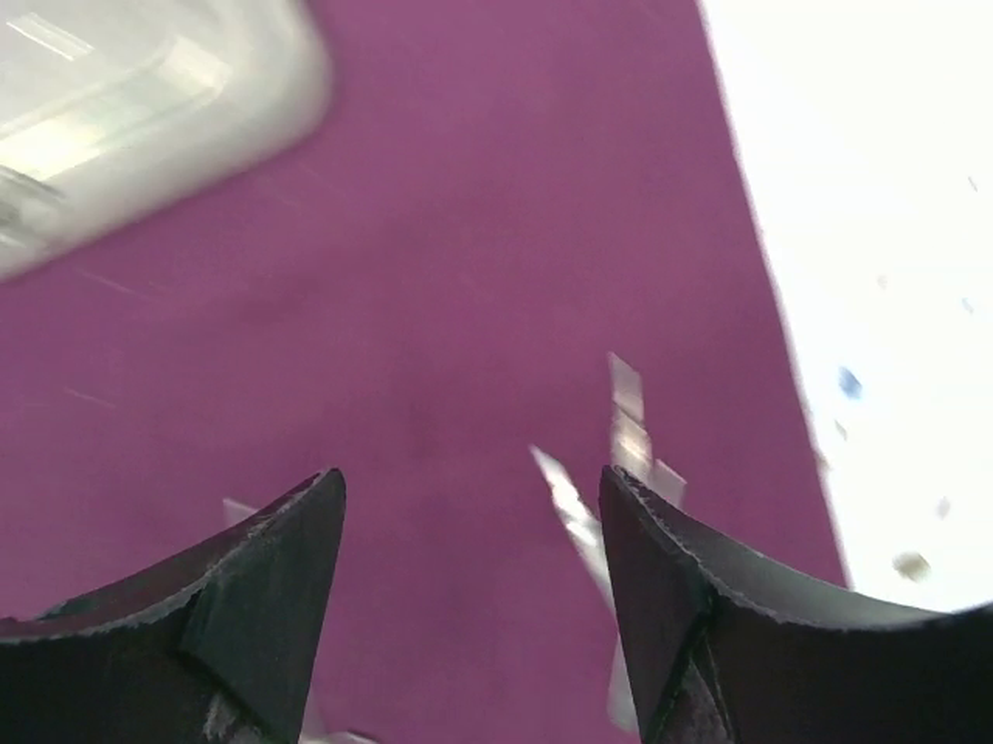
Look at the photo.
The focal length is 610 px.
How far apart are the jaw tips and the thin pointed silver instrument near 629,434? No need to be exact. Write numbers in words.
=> fourteen centimetres
